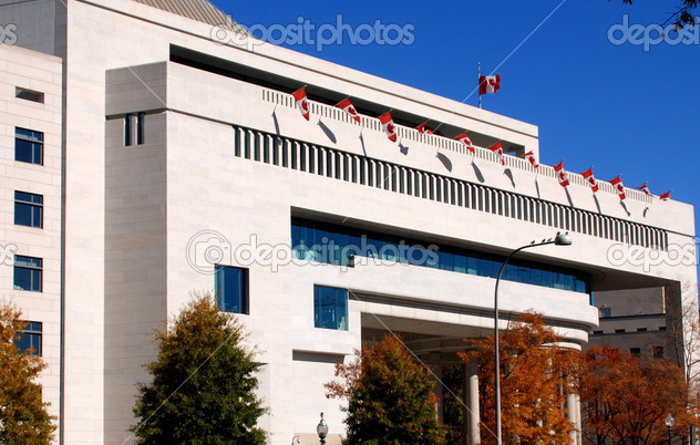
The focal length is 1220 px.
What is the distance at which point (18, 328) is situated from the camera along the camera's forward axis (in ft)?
146

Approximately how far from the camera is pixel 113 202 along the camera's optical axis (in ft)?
193

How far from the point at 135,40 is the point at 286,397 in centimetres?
1971

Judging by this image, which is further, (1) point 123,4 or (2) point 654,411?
(2) point 654,411

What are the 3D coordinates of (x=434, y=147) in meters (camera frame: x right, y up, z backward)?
(5.12, 4.52, -73.96)

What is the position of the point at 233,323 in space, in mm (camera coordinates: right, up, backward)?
(-5616, -4870, -58219)

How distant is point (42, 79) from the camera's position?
187ft

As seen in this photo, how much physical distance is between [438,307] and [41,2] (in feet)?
97.2

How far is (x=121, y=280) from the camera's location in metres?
58.0

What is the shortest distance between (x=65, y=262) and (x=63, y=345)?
388 centimetres

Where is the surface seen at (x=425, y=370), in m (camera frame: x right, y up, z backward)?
(3.73, -7.27, -59.76)

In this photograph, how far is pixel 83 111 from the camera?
58.5m

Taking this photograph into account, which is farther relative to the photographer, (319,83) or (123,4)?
(319,83)

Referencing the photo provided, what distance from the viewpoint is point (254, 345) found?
5785 cm

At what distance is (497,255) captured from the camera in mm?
79490

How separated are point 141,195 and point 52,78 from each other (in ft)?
22.7

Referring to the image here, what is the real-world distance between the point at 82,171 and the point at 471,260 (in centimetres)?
2871

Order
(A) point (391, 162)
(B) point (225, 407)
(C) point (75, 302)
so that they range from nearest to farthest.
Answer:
(B) point (225, 407)
(C) point (75, 302)
(A) point (391, 162)

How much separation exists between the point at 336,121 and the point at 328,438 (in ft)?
56.8

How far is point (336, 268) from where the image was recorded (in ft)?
219

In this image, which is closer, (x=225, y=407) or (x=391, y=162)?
(x=225, y=407)

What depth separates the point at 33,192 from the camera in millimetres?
55977

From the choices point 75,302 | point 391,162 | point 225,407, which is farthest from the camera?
point 391,162
